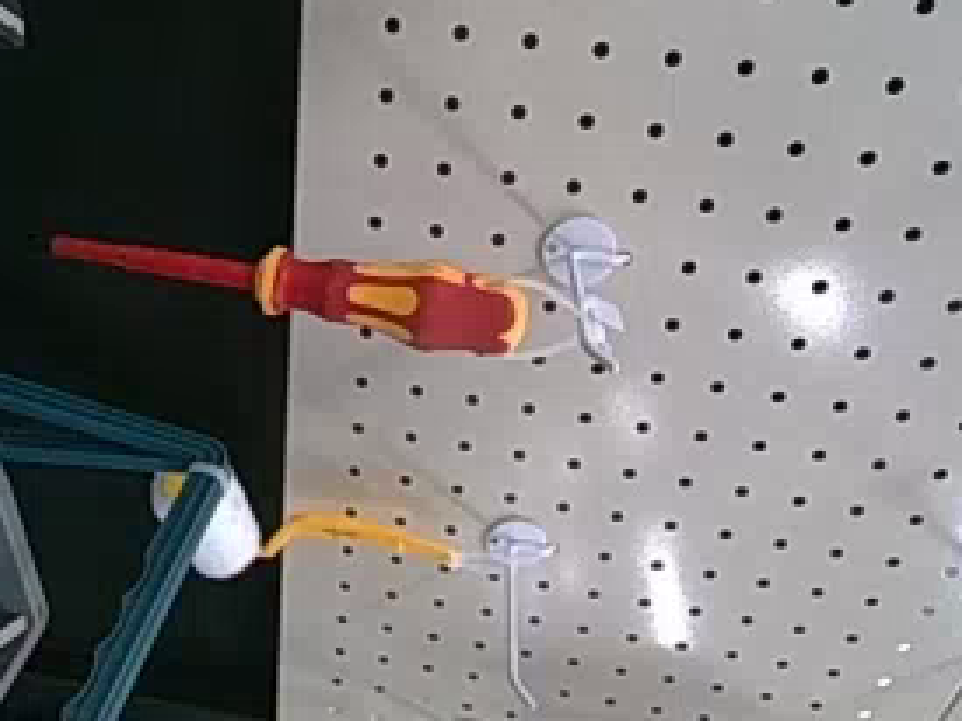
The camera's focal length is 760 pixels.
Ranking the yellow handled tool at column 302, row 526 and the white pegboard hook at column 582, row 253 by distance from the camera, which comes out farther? The yellow handled tool
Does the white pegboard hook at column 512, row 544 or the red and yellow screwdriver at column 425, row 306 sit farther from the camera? The white pegboard hook
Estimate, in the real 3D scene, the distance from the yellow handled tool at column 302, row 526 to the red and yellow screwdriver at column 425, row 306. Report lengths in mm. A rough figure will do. About 192 mm
